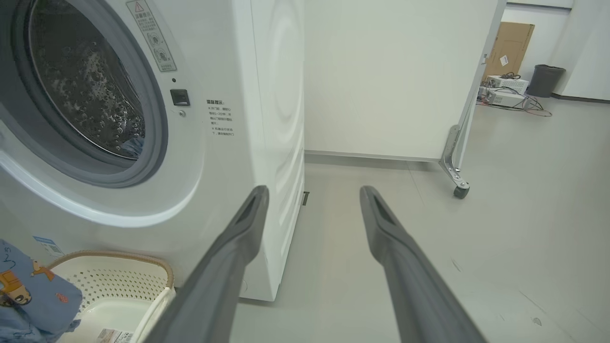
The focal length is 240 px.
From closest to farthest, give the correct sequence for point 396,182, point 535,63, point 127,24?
point 127,24 → point 396,182 → point 535,63

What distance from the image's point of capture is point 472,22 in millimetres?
713

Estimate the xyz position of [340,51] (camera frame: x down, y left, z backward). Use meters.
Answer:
(-0.411, -0.133, -0.804)

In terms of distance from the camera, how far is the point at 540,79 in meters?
2.023

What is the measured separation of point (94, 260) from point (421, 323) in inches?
26.14

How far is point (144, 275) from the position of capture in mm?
490

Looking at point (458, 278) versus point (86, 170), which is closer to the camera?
point (86, 170)

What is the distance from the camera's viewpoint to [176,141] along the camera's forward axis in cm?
34.3

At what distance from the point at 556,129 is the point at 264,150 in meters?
2.095

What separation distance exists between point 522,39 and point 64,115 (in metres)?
3.393

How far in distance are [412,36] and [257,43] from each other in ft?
2.250

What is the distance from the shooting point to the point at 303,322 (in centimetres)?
50.2

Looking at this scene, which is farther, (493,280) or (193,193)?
(493,280)

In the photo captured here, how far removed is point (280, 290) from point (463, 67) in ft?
3.033

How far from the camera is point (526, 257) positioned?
64.4 centimetres

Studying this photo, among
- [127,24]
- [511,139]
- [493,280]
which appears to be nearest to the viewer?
[127,24]

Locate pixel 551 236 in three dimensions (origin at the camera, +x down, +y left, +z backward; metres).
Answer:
(0.218, -0.805, -0.707)

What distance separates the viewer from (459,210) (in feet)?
2.682

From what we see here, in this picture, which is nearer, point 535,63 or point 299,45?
point 299,45

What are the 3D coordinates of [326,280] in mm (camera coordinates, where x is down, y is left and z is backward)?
(284, -61, -590)

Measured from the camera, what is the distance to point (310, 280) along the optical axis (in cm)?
59.0

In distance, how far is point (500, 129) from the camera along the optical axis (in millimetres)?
1477

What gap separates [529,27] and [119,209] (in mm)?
3376
